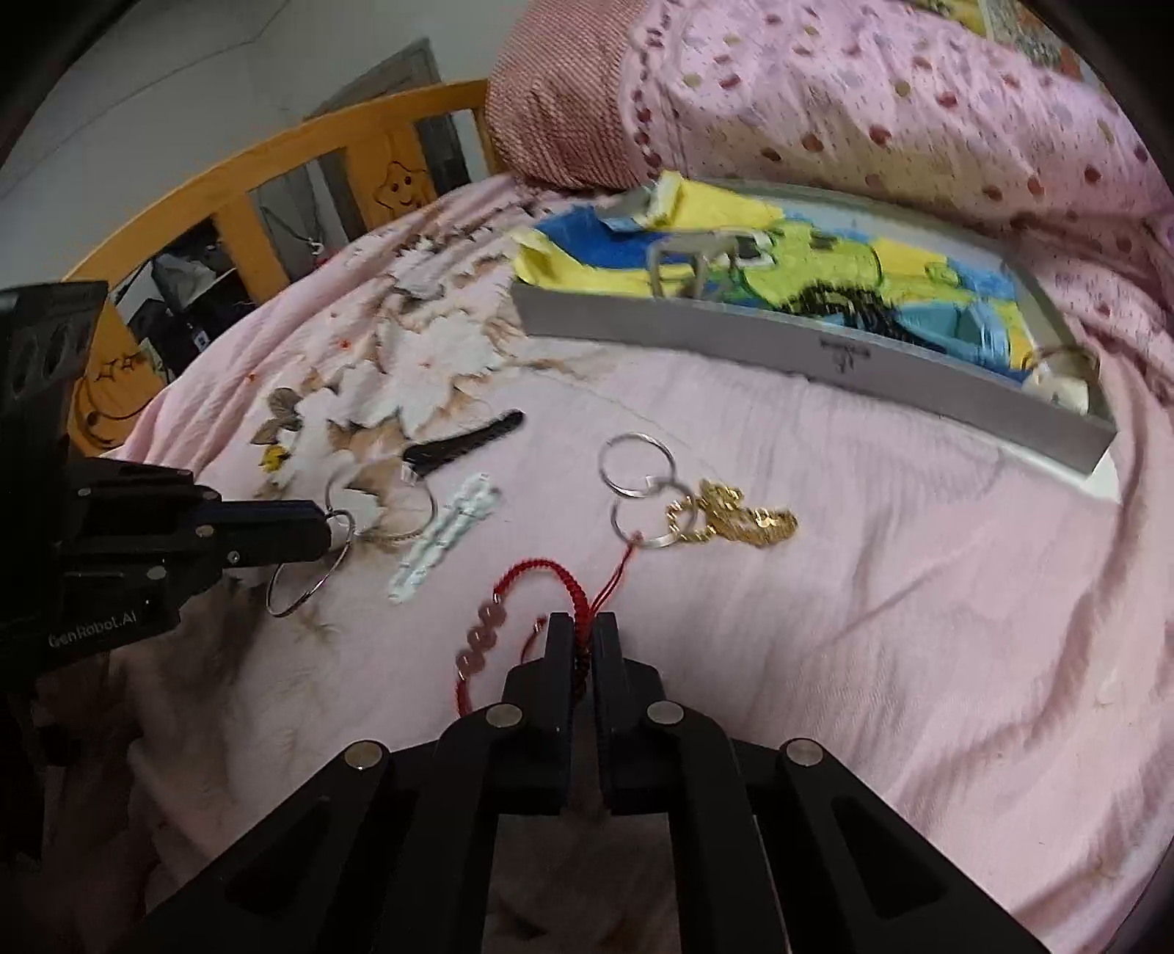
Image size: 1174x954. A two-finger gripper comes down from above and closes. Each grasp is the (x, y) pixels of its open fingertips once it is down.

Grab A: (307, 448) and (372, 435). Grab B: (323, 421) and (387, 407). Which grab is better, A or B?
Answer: A

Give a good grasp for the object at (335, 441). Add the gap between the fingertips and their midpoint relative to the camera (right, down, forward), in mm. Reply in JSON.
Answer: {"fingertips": [[310, 445], [371, 434]], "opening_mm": 46, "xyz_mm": [-130, -38, 217]}

